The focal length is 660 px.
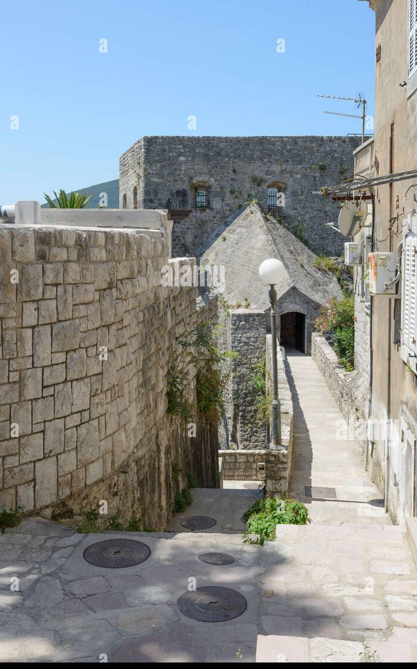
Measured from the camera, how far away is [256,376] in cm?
1759

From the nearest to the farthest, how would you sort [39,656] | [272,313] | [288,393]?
[39,656], [272,313], [288,393]

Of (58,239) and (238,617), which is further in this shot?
(58,239)

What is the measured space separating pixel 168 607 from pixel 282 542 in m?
1.35

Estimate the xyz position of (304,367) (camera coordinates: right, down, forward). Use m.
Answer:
(3.01, 1.03, 20.91)

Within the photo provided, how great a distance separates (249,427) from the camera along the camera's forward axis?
57.3ft

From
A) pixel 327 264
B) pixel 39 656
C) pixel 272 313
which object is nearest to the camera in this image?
pixel 39 656

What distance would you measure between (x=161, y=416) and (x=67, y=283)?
3207mm

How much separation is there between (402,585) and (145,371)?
3.44 meters

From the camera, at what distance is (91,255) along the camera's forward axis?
533cm

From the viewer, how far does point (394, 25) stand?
28.2 ft

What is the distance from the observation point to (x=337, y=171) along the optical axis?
29.1 meters

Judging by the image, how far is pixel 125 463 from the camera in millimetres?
6263

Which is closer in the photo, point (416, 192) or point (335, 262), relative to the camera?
point (416, 192)

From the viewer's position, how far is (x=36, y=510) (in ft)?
16.5

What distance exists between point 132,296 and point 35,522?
230cm

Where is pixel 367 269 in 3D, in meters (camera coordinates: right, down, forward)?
(2.78, -1.15, 11.70)

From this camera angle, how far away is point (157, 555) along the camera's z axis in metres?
4.74

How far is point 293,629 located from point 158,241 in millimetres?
4587

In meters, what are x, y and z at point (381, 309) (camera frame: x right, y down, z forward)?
(2.67, -0.40, 10.35)

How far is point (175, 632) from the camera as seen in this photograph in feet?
12.0

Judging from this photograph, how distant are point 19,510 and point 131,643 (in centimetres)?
173
